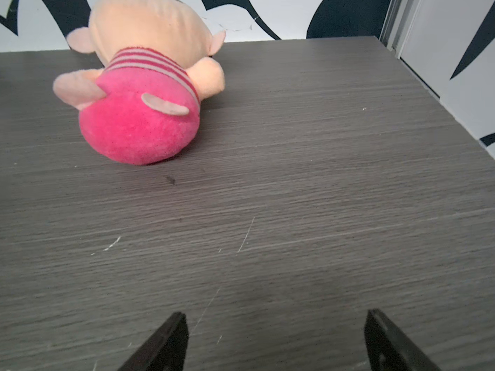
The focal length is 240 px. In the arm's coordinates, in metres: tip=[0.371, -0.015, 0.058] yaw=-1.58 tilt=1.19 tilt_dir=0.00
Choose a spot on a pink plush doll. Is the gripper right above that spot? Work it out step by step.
Pink plush doll: pixel (137, 93)
Going straight down, the gripper lands at: (277, 344)
Error right in the picture ~ -0.094 m
Error up in the picture ~ 0.129 m
Picture right, in the arm's axes = (cos(yaw), sin(yaw)) = (cos(-1.58), sin(-1.58)) = (-0.009, -1.000)
Picture up, in the arm's axes = (-sin(yaw), cos(yaw)) = (1.000, -0.009)
Move = error right * picture right + error up * picture up = -0.094 * (-0.009, -1.000) + 0.129 * (1.000, -0.009) = (0.130, 0.093) m
New position = tip + move = (0.371, -0.015) + (0.130, 0.093) = (0.501, 0.078) m
Length of the move = sqrt(0.130**2 + 0.093**2) = 0.160 m
Lined up (within 0.02 m)? 0.160 >= 0.02, so no
